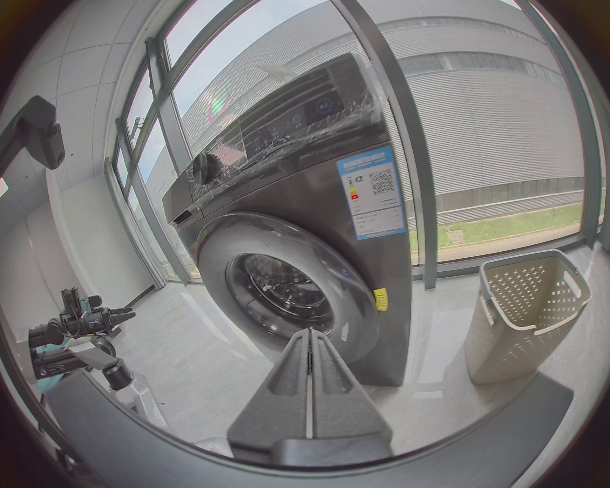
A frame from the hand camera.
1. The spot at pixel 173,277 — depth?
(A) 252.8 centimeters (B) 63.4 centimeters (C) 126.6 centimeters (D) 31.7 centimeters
A
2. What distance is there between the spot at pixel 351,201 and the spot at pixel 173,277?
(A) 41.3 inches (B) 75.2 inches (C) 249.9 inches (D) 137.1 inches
D
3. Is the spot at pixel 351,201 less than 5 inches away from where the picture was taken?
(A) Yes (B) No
B
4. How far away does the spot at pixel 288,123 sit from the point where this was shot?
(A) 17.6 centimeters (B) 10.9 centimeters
A
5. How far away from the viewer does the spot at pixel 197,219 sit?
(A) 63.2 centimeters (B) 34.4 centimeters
B
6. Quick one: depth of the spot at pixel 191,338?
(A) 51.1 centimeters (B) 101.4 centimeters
B
